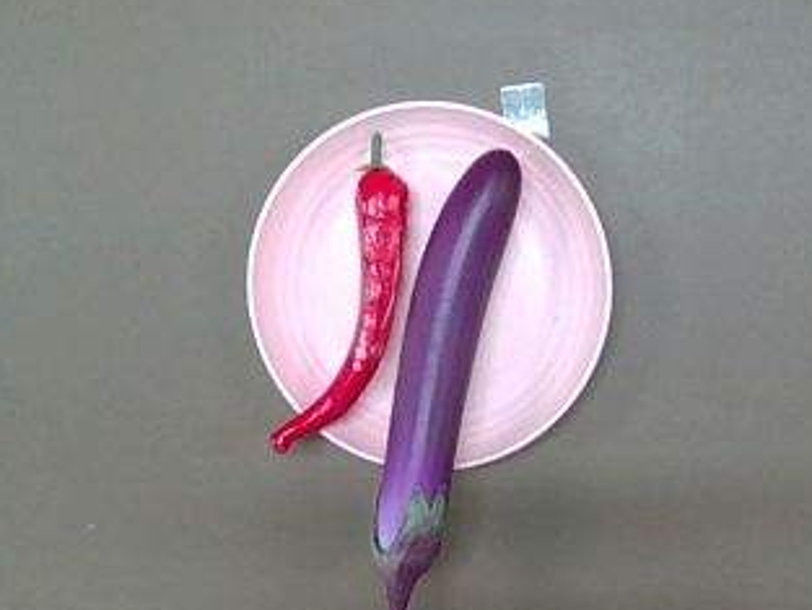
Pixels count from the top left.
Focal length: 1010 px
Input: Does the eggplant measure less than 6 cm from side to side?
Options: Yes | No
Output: Yes
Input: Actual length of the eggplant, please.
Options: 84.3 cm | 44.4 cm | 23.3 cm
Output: 23.3 cm
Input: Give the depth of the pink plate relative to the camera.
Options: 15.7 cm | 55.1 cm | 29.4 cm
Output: 55.1 cm
